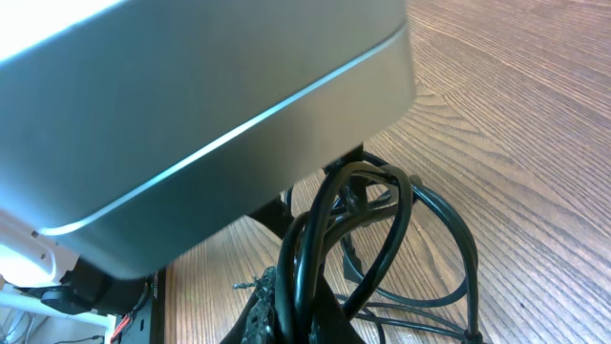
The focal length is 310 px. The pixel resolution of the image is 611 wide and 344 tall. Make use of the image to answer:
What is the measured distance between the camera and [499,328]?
0.257 m

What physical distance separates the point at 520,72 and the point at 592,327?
11.38 inches

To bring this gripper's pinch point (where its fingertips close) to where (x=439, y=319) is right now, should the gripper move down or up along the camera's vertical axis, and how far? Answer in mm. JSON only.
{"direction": "down", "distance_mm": 101}

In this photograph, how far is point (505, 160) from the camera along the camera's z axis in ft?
1.090

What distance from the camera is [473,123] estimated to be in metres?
0.376

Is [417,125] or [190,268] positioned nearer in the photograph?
[417,125]

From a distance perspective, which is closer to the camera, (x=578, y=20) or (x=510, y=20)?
(x=578, y=20)

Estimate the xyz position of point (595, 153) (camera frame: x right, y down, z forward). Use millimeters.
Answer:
(281, -17, 295)

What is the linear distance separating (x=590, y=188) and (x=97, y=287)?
0.538 metres

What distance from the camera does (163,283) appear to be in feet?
1.547

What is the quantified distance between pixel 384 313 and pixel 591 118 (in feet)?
0.954

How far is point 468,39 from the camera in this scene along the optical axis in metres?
0.457

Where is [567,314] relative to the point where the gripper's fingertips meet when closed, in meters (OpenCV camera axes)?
(0.209, 0.079, 0.148)

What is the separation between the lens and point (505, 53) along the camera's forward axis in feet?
1.345

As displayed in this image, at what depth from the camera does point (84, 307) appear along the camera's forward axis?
36.9 cm

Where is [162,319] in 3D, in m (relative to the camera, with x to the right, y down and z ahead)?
(-0.198, 0.210, 0.434)

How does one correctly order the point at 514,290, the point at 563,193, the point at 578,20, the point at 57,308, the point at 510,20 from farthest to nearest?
the point at 510,20 > the point at 578,20 > the point at 57,308 > the point at 563,193 > the point at 514,290

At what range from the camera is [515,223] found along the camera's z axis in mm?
295

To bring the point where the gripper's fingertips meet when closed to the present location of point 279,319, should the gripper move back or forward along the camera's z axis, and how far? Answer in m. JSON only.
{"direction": "back", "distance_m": 0.032}

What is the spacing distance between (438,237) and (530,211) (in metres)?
0.087

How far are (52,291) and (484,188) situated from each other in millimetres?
487

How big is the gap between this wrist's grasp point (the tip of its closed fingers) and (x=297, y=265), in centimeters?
1.8

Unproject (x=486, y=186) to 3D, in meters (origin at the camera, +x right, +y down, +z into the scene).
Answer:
(0.195, 0.017, 0.327)

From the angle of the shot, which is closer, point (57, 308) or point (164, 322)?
point (57, 308)

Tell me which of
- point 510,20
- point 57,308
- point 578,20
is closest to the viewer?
point 57,308

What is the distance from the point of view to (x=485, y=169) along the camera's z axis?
0.337 meters
